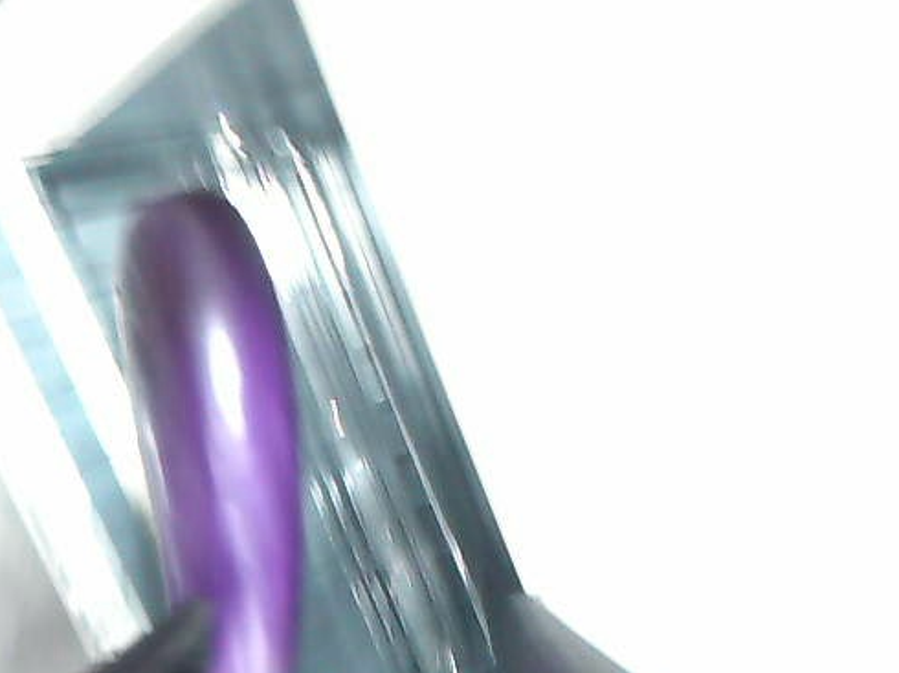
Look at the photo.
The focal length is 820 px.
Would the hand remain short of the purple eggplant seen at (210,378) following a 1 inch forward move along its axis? yes
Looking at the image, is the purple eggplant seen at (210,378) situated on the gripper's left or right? left
